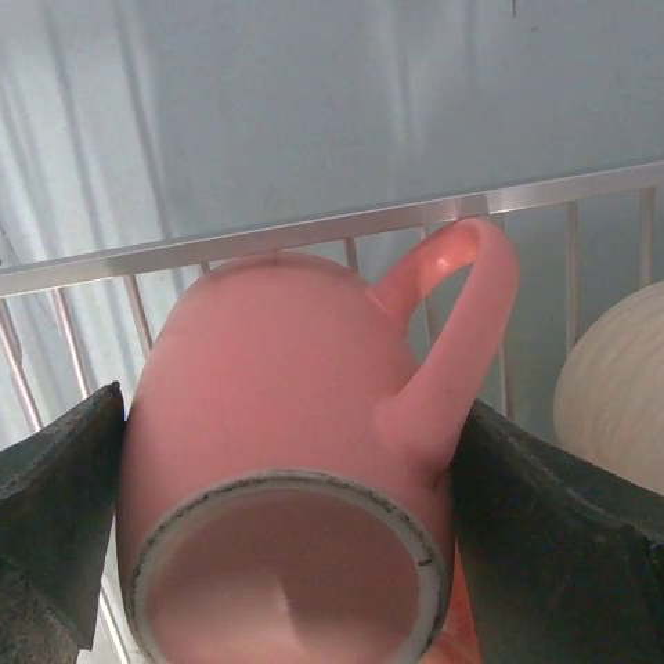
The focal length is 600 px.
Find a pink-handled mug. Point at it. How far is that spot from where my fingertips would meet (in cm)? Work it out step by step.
Where the fingertips would meet: pixel (286, 400), depth ~ 14.9 cm
Pink-handled mug: pixel (285, 542), depth ~ 9.7 cm
Ahead = object depth - fingertip depth = 9.7 - 14.9 = -5.2 cm
Right of the fingertips ~ 0.0 cm
Down from the fingertips ~ 1.7 cm
Distance = sqrt(ahead**2 + right**2 + down**2) = sqrt((-5.2)**2 + 0.0**2 + 1.7**2) = 5.5 cm
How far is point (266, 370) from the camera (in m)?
0.111
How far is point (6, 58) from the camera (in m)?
0.208
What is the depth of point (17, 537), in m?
0.082
